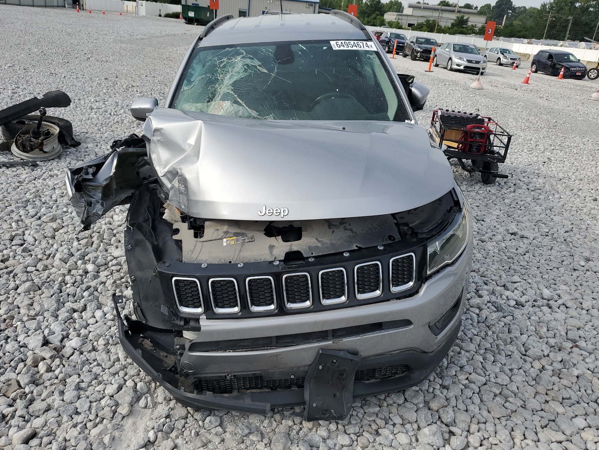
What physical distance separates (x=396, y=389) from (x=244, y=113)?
2076mm

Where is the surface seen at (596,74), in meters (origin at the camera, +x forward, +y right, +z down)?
(20.87, 14.54, -7.34)

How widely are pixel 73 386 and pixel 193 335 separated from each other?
1133 mm

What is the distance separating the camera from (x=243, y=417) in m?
2.33

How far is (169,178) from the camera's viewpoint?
2.16m

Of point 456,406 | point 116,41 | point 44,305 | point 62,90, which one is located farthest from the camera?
point 116,41

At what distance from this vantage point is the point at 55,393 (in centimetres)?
246

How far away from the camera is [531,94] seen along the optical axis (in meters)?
14.0

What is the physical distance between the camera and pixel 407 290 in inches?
77.0

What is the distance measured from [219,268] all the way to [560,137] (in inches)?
365

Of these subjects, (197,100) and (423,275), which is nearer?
(423,275)

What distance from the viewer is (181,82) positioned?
3.29m

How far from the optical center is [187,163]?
2.12 m

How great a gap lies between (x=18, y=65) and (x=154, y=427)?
12.0 m

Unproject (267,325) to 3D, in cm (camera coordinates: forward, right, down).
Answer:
(184, -14, 43)

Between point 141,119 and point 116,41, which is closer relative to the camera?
point 141,119

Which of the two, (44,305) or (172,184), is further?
(44,305)

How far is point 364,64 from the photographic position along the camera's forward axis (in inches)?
137

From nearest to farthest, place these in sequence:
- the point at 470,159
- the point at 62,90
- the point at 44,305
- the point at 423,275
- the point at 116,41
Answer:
the point at 423,275
the point at 44,305
the point at 470,159
the point at 62,90
the point at 116,41

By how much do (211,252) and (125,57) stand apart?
14.7 metres

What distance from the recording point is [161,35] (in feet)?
77.1

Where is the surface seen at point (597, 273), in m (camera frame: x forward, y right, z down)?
(3.89, 2.71, 0.44)

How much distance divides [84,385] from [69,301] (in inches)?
36.1
